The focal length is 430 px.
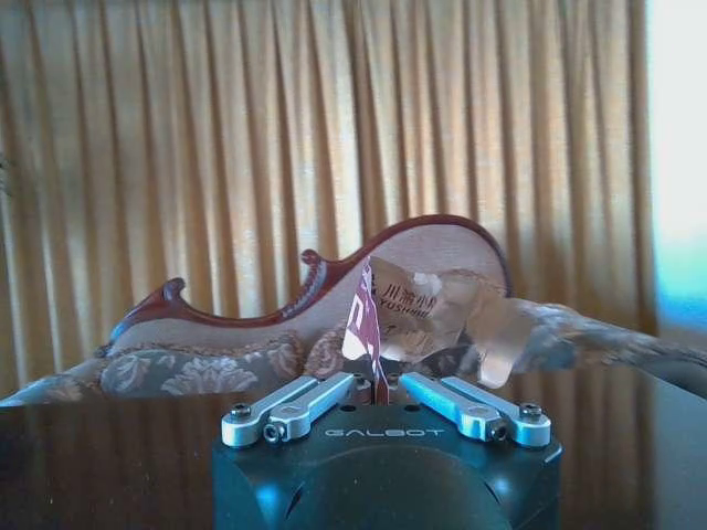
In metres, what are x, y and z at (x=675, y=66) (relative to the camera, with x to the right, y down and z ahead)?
(1.315, -0.812, 1.731)

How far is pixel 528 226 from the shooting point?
2.32 meters

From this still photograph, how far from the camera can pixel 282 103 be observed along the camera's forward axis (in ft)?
7.35

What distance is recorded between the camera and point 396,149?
2.29 metres

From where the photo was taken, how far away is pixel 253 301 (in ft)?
7.50

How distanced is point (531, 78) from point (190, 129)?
1.82 meters

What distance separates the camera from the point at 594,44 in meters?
2.28

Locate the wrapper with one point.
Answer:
(420, 318)

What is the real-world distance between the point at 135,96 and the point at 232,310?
48.28 inches

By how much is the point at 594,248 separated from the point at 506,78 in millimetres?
1033

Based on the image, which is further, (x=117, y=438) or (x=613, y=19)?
(x=613, y=19)

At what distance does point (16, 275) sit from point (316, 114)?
179.5 cm

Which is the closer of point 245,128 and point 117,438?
point 117,438

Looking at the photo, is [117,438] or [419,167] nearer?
[117,438]

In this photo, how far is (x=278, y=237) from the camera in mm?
2278

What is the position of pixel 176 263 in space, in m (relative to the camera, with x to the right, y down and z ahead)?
(-0.919, -0.024, 2.290)

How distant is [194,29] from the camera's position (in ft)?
7.26

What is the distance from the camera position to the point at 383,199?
7.563 feet
